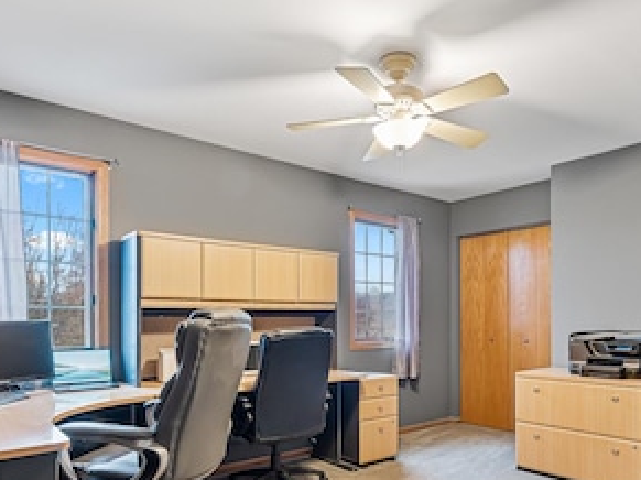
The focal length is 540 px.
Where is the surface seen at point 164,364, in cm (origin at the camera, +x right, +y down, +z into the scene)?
(-102, 86, 368)

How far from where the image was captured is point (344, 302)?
5009mm

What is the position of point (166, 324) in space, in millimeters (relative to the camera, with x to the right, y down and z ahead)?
(-1052, 626, 3877)

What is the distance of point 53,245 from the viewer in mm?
3659

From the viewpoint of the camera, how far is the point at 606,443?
3.33m

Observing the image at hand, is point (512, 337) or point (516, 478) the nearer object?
point (516, 478)

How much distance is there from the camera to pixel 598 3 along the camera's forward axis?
231 centimetres

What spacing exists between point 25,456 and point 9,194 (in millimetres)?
1964

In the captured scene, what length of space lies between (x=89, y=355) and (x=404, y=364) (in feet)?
9.46

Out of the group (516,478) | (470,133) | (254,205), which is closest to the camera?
(470,133)

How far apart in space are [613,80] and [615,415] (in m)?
2.10

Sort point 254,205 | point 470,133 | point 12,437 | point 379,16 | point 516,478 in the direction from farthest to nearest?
1. point 254,205
2. point 516,478
3. point 470,133
4. point 379,16
5. point 12,437

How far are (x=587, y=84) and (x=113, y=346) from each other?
11.0 ft

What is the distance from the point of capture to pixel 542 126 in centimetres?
371

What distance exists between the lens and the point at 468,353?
5.68 m

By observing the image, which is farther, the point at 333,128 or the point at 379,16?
the point at 333,128

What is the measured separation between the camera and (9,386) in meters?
3.01

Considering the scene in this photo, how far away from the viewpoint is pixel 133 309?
3.59m

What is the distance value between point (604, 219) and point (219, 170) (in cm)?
305

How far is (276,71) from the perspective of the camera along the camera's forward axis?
121 inches

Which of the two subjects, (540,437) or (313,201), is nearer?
(540,437)

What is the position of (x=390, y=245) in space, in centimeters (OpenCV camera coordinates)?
(77, 9, 558)

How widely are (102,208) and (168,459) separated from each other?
2.07 m
